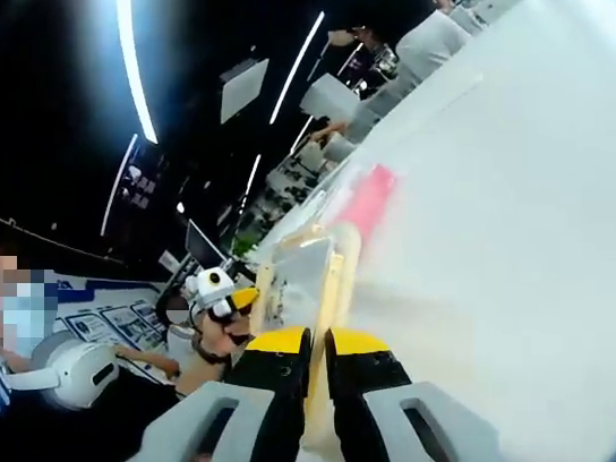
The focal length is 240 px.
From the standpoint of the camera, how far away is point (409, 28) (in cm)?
80.4

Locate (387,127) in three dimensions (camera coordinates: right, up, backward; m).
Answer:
(0.287, 0.372, -0.769)

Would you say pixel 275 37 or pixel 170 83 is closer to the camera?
pixel 170 83

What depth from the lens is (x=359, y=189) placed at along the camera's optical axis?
0.317 metres

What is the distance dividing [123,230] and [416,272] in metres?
1.299

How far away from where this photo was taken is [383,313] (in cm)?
18.2

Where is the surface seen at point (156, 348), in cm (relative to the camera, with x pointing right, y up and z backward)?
(-189.4, -148.5, -229.0)

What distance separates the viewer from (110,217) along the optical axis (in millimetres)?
899

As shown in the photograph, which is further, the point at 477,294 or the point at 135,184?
the point at 135,184

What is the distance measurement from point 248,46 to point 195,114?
4.410 ft

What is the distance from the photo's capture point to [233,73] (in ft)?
9.360

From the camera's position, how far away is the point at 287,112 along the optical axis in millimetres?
5259

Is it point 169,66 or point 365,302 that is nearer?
point 365,302

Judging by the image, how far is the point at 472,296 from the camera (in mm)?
114

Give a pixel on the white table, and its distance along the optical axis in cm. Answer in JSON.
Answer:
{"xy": [519, 195], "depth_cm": 11.6}

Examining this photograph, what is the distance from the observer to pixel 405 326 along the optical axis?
149mm

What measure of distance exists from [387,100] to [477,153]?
2.645m

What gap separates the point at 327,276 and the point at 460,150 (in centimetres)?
22.4

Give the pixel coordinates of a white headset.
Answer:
(54, 360)
